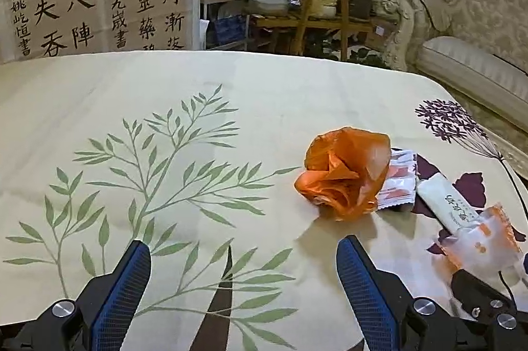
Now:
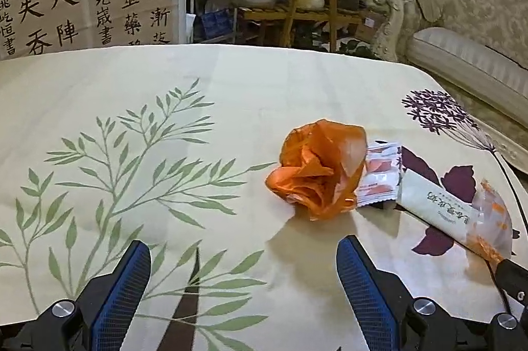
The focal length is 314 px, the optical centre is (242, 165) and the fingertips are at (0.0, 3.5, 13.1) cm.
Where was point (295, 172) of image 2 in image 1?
[323, 175]
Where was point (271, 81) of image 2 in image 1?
[289, 89]
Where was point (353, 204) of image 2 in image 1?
[374, 206]
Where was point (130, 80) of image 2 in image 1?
[152, 85]
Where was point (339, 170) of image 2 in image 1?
[364, 174]
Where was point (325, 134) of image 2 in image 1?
[352, 141]
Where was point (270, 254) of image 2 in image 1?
[298, 251]
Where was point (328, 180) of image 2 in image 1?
[353, 183]
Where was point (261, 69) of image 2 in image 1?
[279, 77]
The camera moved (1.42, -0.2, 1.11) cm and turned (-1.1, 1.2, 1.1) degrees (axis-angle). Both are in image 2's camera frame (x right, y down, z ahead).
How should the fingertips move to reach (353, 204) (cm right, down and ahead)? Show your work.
Same point in image 1: (374, 206)
Lens distortion: too large to triangulate
Depth by eye ≈ 17.8 cm
Right of the camera ≈ 6.6 cm
Down from the camera ≈ 2.3 cm
Offset = (right, down, depth) - fingertips = (6.6, 2.3, 17.8) - (0.0, 3.5, 13.1) = (6.6, -1.2, 4.7) cm
Between the fingers? no
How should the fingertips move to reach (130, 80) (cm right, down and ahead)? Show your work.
Same point in image 1: (152, 85)
Lens distortion: too large to triangulate
Depth by eye ≈ 32.0 cm
Right of the camera ≈ -12.3 cm
Down from the camera ≈ -9.3 cm
Offset = (right, down, depth) - fingertips = (-12.3, -9.3, 32.0) - (0.0, 3.5, 13.1) = (-12.3, -12.8, 18.9) cm
Between the fingers? no
